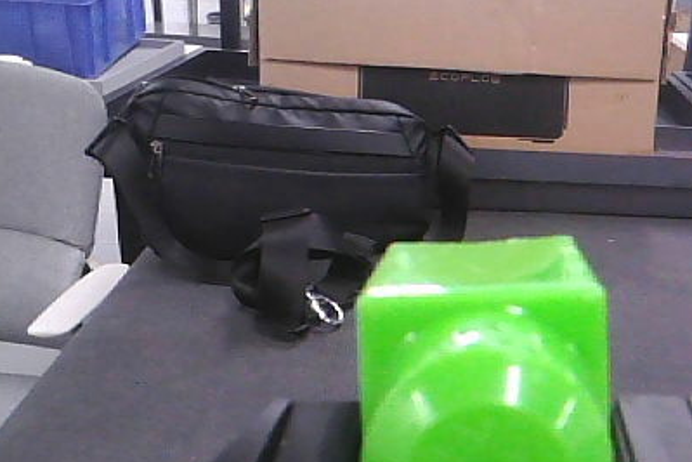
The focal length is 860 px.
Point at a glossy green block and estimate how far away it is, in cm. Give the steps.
Pixel: (481, 336)
Opposite edges: (359, 455), (614, 449)
Apparent size = √((614 − 359)² + (455 − 449)²) = 255 px
Physical size ≈ 2.6 cm
Depth = focal length × physical size ÷ apparent size = 860 × 2.6 ÷ 255 = 8.8 cm
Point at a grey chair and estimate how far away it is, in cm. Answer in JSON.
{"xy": [9, 204], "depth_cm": 117.3}
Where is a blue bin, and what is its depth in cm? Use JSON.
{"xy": [35, 6], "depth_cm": 139.5}
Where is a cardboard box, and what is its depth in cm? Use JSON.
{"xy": [462, 40], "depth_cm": 93.7}
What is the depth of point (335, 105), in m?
0.837
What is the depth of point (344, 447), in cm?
9.6
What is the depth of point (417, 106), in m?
0.956
